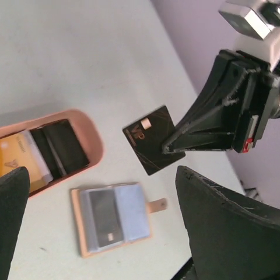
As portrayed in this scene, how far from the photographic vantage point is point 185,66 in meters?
0.867

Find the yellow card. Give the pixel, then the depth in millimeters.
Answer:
[9, 160], 321 millimeters

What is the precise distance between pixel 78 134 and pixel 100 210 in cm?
13.4

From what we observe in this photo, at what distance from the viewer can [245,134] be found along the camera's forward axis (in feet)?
0.943

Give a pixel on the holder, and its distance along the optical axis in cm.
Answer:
(105, 217), 39.9 cm

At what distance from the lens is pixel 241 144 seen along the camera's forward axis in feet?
0.973

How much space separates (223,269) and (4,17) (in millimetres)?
490

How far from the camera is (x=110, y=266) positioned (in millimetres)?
394

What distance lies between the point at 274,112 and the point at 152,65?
1.447 ft

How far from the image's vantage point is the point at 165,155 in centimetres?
30.6

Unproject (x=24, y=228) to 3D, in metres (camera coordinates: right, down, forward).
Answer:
(-0.157, 0.121, 0.321)

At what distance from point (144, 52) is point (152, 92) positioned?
4.73 inches

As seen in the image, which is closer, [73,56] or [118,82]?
[73,56]

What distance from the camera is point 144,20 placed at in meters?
0.734

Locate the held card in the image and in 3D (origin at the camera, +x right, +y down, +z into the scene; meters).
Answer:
[152,140], at (0.013, 0.000, 0.289)

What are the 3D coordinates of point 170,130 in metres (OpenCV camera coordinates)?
(0.033, -0.011, 0.291)

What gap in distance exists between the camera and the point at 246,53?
27.6cm

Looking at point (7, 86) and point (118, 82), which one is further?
point (118, 82)

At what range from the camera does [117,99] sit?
0.540 m

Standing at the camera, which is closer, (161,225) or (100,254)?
(100,254)

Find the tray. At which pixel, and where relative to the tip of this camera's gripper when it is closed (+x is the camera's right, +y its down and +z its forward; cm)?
(97, 150), offset (-5.0, -0.1, 26.8)
